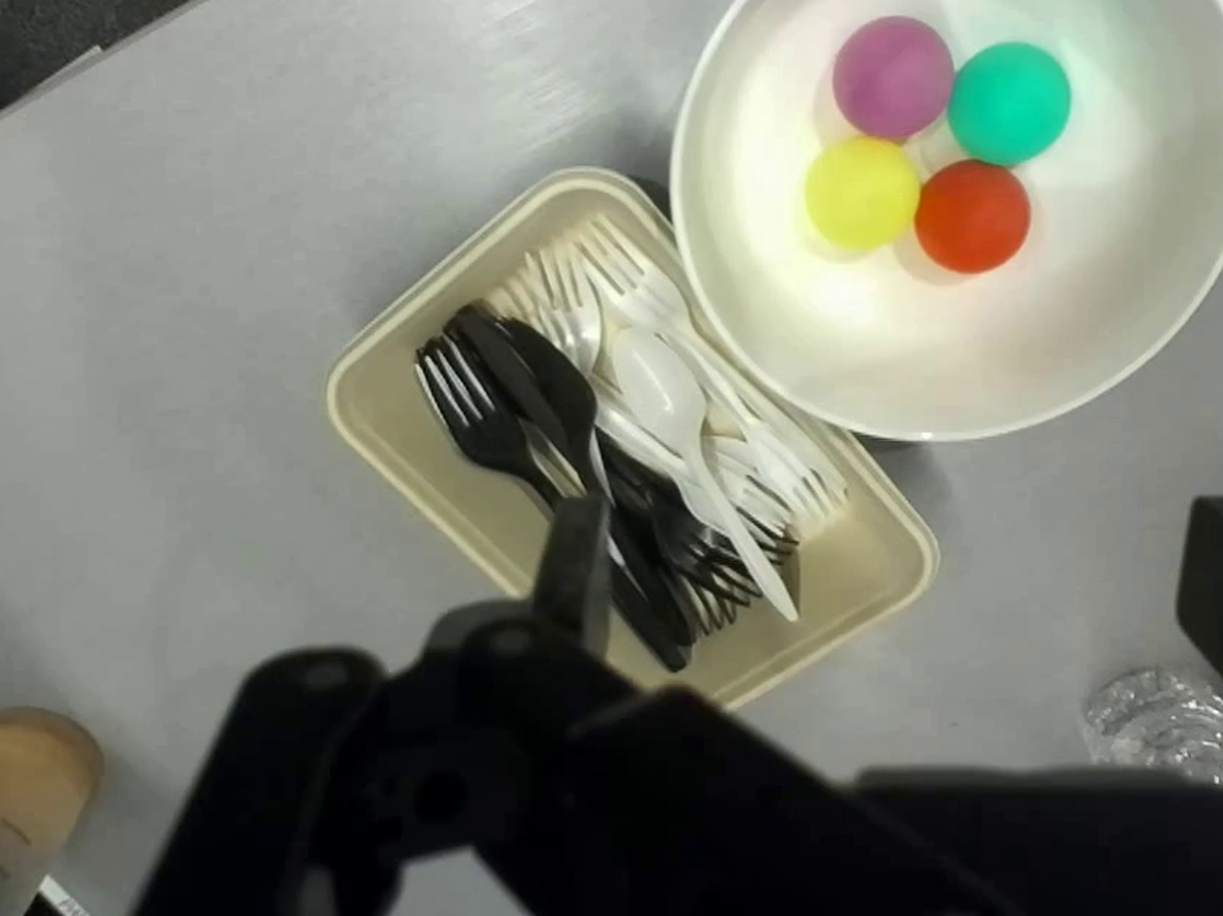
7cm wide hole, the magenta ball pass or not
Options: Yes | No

Yes

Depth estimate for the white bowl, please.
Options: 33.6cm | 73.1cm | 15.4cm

33.6cm

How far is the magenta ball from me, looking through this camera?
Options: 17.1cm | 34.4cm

34.4cm

